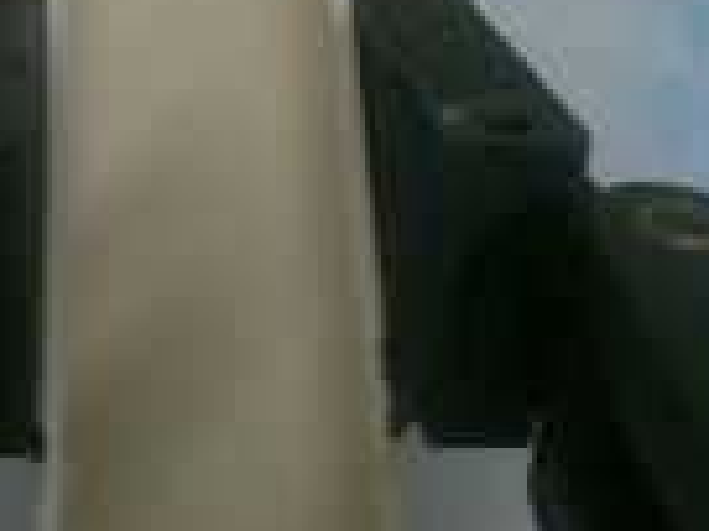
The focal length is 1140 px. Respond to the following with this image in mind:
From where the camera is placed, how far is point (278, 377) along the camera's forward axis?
10.3cm

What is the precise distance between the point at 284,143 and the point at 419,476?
0.104ft

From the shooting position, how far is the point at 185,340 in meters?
0.10

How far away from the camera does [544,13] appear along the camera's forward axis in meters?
0.12

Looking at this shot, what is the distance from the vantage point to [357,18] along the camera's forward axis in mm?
89

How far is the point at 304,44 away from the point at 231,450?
0.121 ft

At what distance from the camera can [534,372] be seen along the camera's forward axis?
0.08 meters

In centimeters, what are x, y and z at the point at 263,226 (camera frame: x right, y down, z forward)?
(-0.9, -0.4, 10.4)

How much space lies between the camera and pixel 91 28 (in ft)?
0.33

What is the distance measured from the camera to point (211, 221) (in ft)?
0.34

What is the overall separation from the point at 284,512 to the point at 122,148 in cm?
3.5

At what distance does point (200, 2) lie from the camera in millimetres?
103

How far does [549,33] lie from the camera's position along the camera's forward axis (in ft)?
0.39

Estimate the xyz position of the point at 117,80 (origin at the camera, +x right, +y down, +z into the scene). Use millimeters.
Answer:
(-22, -17, 101)

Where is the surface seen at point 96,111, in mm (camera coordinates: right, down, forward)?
(-23, -14, 101)
